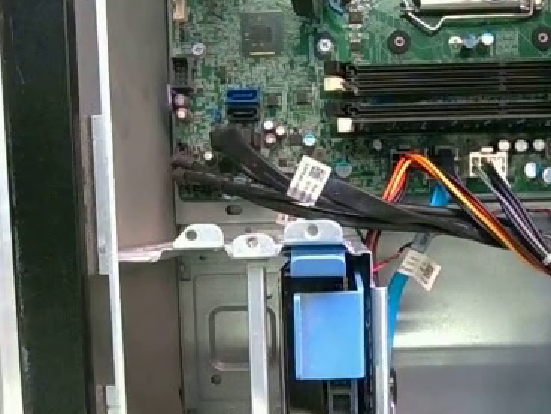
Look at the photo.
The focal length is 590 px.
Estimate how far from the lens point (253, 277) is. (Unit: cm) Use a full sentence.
Looking through the camera, point (253, 277) is about 18.0 cm away.
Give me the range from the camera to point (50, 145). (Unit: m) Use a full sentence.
In camera coordinates, point (50, 145) has a depth of 0.165 m.
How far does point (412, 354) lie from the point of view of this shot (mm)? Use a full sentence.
Point (412, 354) appears at a camera distance of 325 mm.
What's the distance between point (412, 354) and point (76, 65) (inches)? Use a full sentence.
The real-world distance between point (412, 354) and point (76, 65) is approximately 9.4 in.
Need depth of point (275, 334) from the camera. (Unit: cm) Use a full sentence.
From where the picture was taken, point (275, 334) is about 18.2 cm away.
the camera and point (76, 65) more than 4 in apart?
yes
